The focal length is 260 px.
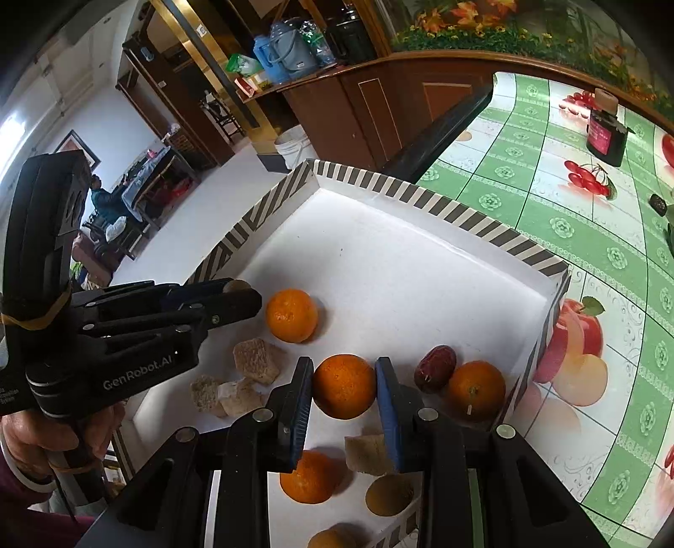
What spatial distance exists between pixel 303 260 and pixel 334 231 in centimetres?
3.5

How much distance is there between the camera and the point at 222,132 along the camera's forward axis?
313.7cm

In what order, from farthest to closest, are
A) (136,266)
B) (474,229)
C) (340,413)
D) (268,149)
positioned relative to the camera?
(136,266), (268,149), (474,229), (340,413)

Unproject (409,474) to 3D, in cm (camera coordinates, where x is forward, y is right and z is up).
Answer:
(11.4, 3.8, -9.4)

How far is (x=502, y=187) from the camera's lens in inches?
7.41

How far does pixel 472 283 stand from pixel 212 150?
3643mm

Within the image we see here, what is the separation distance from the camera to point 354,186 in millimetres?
200

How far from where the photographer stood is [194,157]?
9.028 feet

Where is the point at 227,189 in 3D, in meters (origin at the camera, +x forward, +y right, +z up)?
(2.315, -1.150, 1.133)

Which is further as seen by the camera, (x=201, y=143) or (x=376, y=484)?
(x=201, y=143)

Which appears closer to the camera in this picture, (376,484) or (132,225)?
(376,484)

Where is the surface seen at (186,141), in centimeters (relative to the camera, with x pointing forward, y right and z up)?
(253.3, -203.3, 210.1)

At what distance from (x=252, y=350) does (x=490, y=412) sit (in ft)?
0.48

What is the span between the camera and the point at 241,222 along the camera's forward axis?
19.8 centimetres

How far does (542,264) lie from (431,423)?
0.12 meters

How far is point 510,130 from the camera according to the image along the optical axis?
0.22 m

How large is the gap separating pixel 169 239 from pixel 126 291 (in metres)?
2.89

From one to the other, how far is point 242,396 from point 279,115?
194.3 cm

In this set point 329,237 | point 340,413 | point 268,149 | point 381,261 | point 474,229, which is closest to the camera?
point 340,413

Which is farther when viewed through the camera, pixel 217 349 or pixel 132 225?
pixel 132 225

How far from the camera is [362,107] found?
1.00m

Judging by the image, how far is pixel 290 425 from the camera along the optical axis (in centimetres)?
7.2

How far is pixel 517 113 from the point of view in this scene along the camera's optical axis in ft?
0.78
